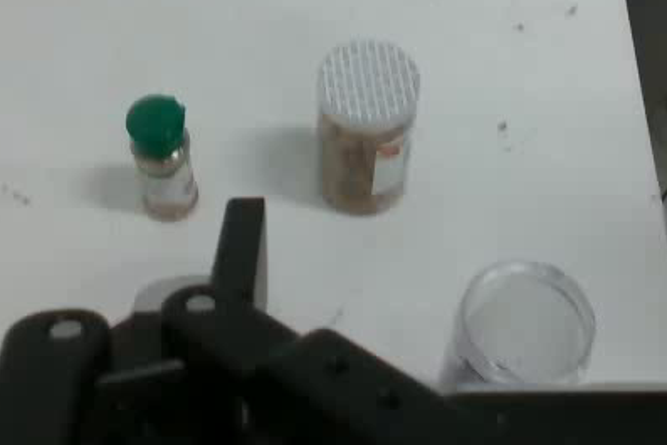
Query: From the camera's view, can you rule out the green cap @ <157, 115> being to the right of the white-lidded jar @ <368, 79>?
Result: yes
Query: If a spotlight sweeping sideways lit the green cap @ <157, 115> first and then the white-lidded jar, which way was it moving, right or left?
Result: right
